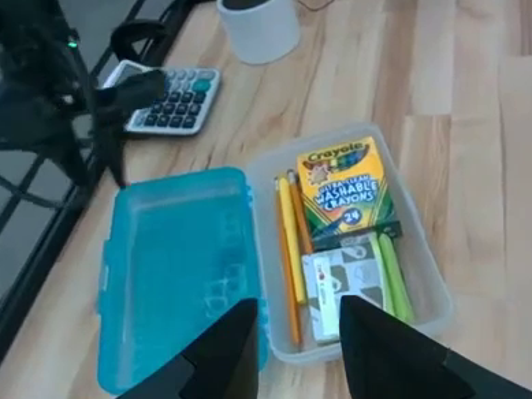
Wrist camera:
fingertip-to-green pen at pixel (398, 279) distance = 25.8 cm.
forward gap from the gripper tips along the tool axis to the green-white block at pixel (343, 282) = 22.3 cm.
forward reach from the gripper tips to the green-blue crayon packet at pixel (348, 191) = 27.7 cm.
the green-white block at pixel (343, 282) left-right relation to gripper = Right.
the green-blue crayon packet at pixel (348, 191) left/right of gripper = Right.
